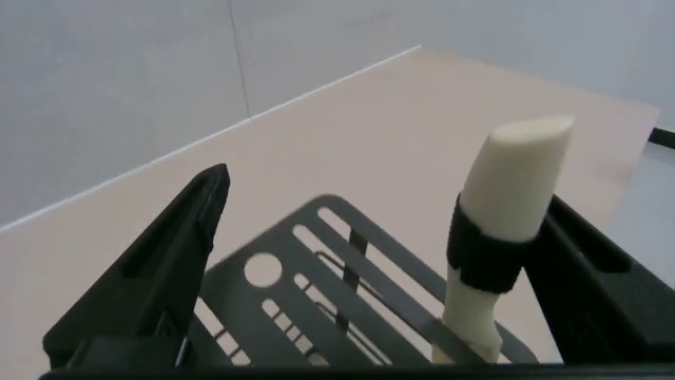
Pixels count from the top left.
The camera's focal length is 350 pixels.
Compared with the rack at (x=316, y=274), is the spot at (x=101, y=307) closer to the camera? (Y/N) Y
